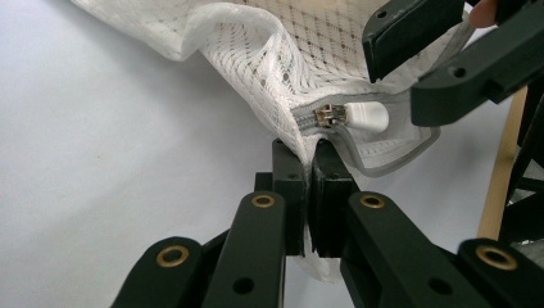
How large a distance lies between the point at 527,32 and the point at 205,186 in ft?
0.480

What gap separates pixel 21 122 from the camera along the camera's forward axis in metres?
0.137

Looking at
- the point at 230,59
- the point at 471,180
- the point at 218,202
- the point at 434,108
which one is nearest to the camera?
the point at 434,108

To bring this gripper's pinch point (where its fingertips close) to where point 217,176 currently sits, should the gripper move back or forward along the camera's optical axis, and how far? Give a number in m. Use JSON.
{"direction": "forward", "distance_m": 0.045}

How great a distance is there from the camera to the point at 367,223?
0.213 feet

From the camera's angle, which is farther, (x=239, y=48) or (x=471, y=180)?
(x=471, y=180)

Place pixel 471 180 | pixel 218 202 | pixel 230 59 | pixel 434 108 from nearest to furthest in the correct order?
pixel 434 108, pixel 230 59, pixel 218 202, pixel 471 180

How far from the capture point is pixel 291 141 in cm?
9.7

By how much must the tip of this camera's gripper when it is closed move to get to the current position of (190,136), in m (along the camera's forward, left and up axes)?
(0.050, 0.058, 0.016)

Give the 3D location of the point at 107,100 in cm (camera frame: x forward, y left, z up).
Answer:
(15.6, 9.2, 3.0)

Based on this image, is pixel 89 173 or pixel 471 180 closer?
pixel 89 173

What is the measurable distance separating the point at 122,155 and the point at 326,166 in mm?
112

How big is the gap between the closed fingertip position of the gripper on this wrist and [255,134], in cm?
7.1

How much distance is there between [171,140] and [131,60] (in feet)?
0.197

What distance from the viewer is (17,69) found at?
147 millimetres

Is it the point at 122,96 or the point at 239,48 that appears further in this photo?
the point at 122,96

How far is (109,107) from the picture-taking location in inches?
6.09

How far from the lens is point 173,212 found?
14.2 centimetres

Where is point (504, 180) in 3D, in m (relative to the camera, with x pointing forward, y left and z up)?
(0.242, -0.206, -0.024)

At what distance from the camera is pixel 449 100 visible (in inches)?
3.54

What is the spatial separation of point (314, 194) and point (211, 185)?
0.084 metres

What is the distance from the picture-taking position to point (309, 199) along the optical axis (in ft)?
0.299

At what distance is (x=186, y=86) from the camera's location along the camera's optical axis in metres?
0.177

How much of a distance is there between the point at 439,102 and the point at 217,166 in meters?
0.113

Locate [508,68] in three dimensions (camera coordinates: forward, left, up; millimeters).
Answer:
(88, -76, 27)

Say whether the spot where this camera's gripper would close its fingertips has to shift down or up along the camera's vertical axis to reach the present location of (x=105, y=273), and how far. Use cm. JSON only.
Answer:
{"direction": "down", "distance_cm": 4.7}

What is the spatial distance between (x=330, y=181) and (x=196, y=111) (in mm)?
117
